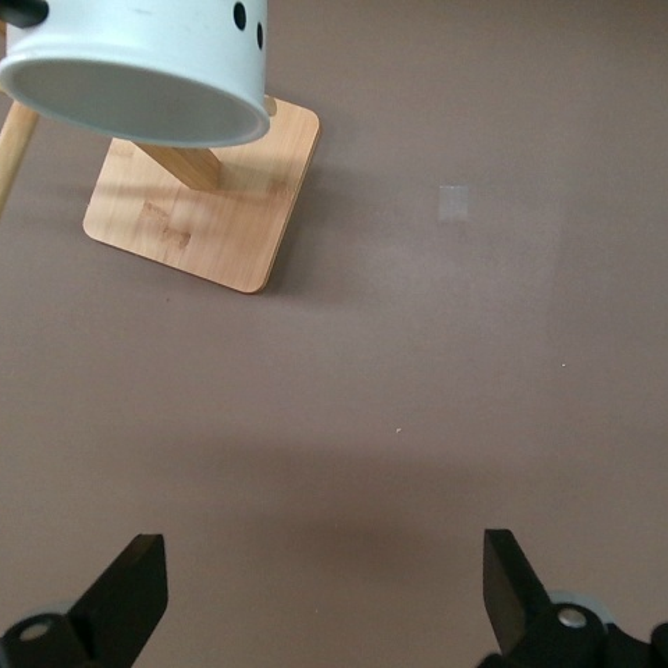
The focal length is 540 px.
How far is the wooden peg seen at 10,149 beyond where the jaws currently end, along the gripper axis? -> 6.4cm
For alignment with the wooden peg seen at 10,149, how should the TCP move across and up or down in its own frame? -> left by 13.3cm, then up by 13.4cm
